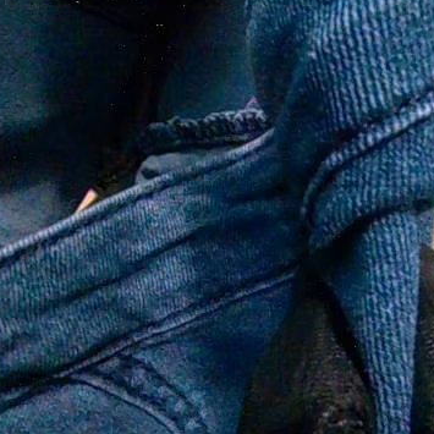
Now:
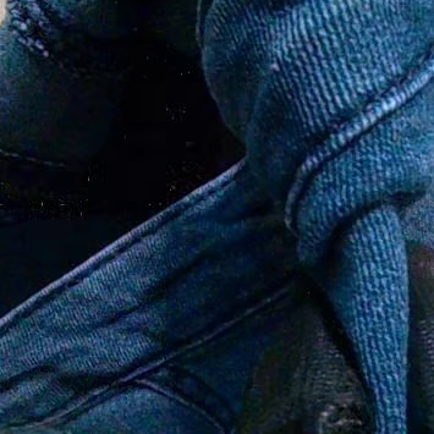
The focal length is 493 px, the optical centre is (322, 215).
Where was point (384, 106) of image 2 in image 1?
moved
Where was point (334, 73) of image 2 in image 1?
moved
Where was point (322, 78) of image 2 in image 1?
moved
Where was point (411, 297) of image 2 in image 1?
on the gripper
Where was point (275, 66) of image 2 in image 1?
moved
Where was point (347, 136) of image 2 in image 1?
moved
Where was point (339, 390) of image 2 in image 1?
on the gripper
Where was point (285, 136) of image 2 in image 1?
on the gripper
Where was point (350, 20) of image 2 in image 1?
moved
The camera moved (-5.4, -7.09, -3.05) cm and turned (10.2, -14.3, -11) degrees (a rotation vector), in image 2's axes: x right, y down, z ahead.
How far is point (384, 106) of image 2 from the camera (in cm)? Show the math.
Match in image 1: it moved, so can't triangulate
Depth by eye ~ 6.7 cm
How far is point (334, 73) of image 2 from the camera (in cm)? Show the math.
Match in image 1: it moved, so can't triangulate
Depth by eye ~ 6.6 cm
